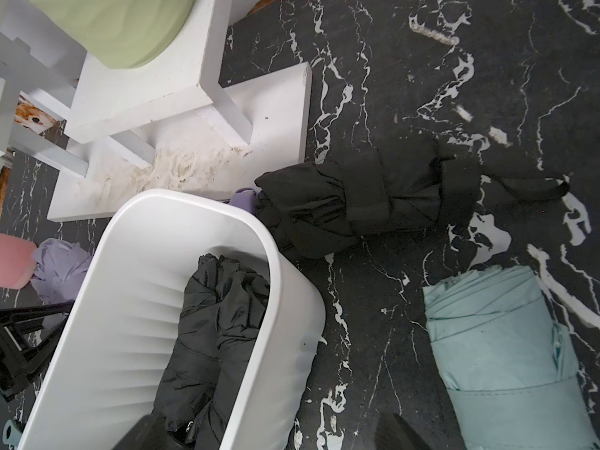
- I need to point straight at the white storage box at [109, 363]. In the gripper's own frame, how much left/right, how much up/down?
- Left 0.142m / down 0.109m
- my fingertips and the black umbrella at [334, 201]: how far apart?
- 0.181m
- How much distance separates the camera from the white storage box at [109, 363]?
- 0.265m
